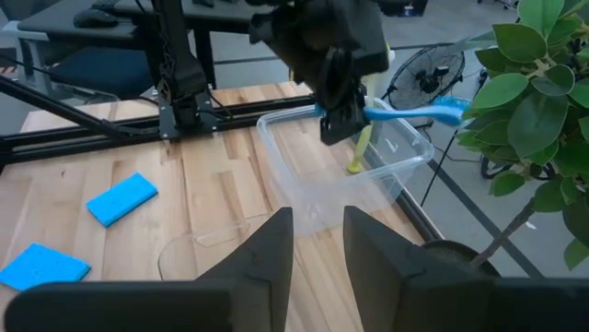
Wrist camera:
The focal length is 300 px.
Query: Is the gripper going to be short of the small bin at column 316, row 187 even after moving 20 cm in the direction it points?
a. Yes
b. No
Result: a
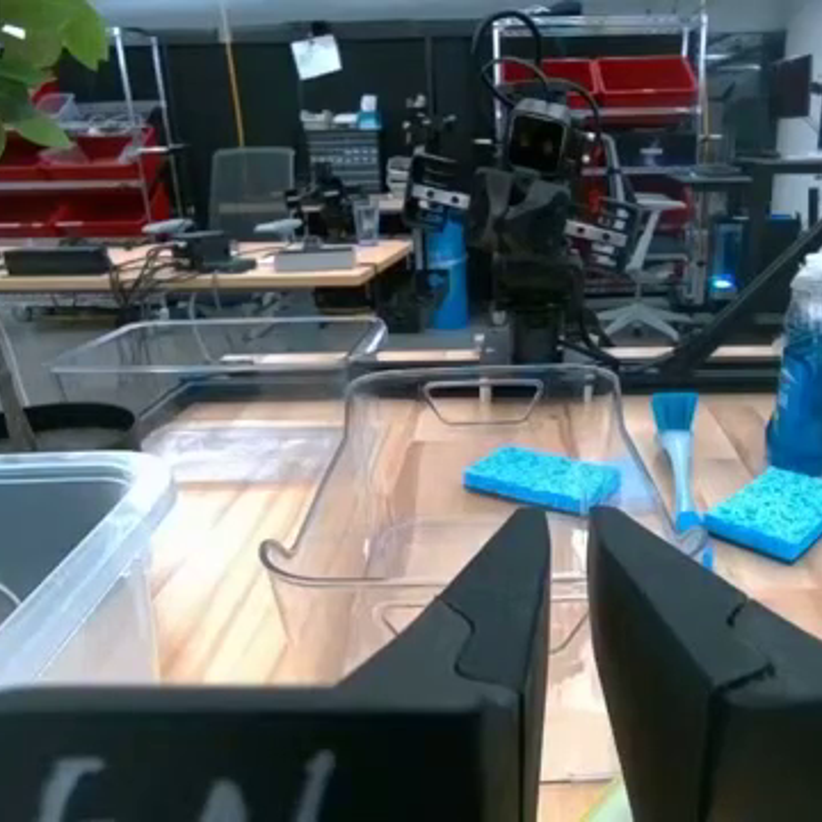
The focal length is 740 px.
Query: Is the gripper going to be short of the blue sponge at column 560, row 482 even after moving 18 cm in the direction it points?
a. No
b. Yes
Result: b
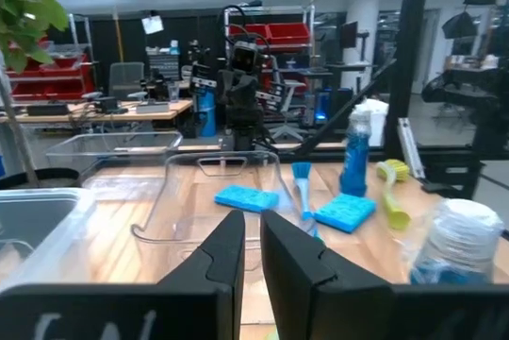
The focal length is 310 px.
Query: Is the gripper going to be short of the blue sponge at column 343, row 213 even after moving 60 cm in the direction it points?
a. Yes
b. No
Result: b
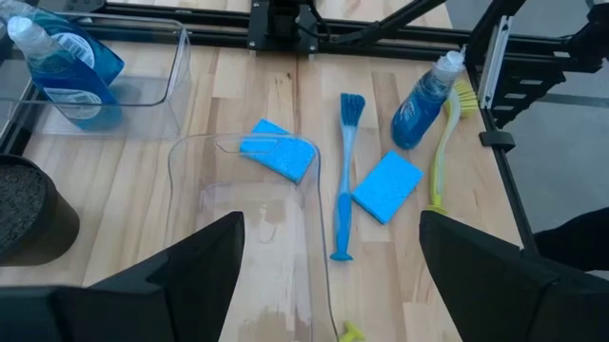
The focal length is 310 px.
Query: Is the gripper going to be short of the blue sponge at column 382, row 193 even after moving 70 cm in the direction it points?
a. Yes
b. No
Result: b
